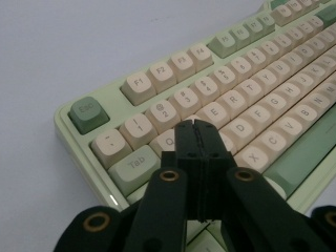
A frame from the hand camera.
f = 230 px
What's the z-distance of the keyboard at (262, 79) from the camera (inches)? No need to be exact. approx. 7 inches
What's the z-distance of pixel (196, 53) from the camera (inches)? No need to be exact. approx. 7 inches
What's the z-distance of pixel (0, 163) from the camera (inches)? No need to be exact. approx. 6 inches
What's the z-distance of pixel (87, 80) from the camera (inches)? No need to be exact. approx. 8 inches
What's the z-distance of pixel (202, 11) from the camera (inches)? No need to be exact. approx. 11 inches
